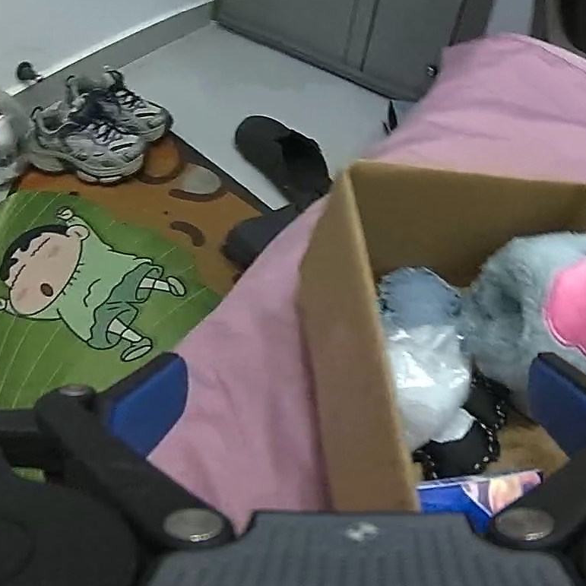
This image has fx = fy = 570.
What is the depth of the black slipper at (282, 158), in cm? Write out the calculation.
True size ≈ 11.1 cm
Edges: (266, 176), (305, 136)
Size in pixels = √((305 - 266)² + (176 - 136)²) = 56 px
Depth = focal length × true size / size in pixels = 570 × 11.1 / 56 = 113.0 cm
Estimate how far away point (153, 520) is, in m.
0.060
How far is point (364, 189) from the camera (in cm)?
29.3
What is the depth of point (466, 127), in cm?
50.5
